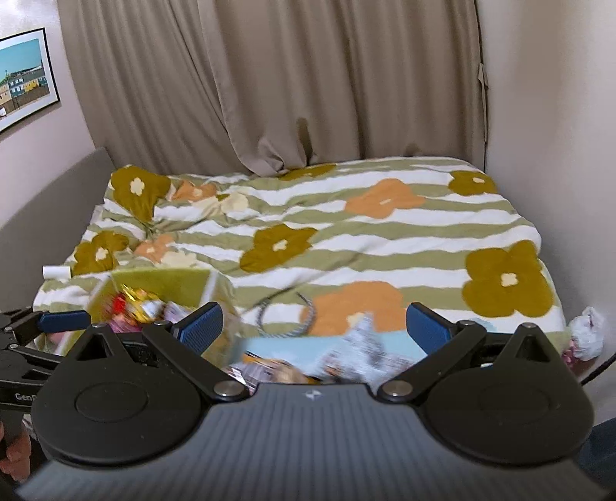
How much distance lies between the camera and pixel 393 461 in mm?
37

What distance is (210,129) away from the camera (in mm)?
1282

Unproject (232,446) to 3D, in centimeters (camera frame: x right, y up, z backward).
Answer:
(-1.4, -3.7, -3.9)

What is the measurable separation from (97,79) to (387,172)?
5.159ft

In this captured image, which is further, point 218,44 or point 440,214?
point 218,44

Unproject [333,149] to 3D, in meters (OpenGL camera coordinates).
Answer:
(0.101, 0.419, -1.299)

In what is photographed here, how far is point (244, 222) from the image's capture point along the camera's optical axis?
102.4cm

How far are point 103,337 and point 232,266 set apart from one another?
2.661 feet

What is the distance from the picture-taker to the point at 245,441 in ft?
0.135

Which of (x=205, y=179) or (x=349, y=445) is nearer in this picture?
(x=349, y=445)

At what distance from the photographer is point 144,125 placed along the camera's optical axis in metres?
1.261

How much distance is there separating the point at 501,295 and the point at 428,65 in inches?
38.99

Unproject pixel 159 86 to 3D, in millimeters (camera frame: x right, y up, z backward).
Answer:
(-758, 759, -1131)

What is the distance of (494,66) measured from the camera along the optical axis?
85.3cm

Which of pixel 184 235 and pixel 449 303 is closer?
pixel 449 303

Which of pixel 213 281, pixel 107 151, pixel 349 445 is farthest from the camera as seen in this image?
pixel 107 151

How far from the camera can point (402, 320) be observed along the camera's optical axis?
598mm

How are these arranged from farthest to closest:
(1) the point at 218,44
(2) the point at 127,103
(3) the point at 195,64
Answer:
(2) the point at 127,103, (3) the point at 195,64, (1) the point at 218,44

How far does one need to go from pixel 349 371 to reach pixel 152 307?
281 mm

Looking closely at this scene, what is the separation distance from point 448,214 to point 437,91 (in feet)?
2.088

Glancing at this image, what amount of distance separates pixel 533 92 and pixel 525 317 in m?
0.750

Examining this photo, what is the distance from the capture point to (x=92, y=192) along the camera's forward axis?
3.827ft

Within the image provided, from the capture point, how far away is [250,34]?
0.966 metres
